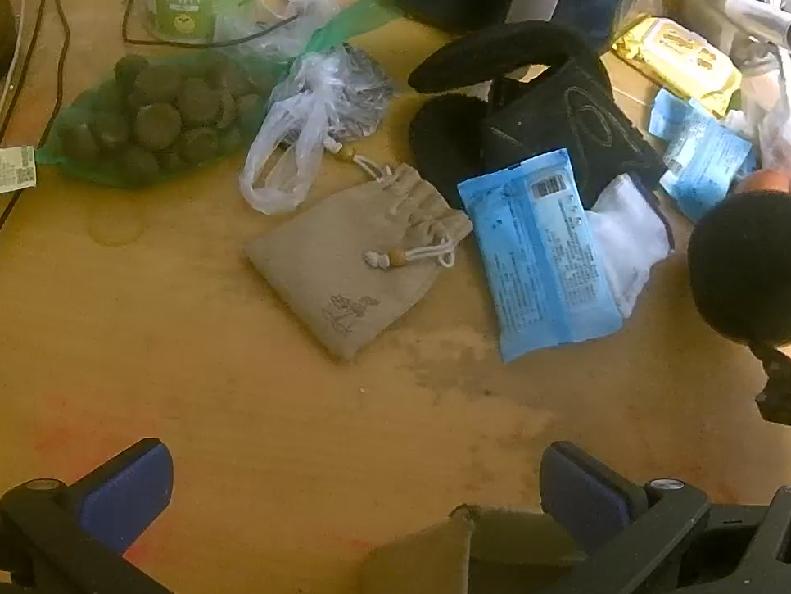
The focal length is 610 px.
To grasp the light blue wipes pack located at [541, 243], the gripper must open about 2.9 inches.
A straight line from the beige drawstring pouch located at [355, 261] to the honey-orange wooden table located at [199, 352] would be 4.5 inches long.
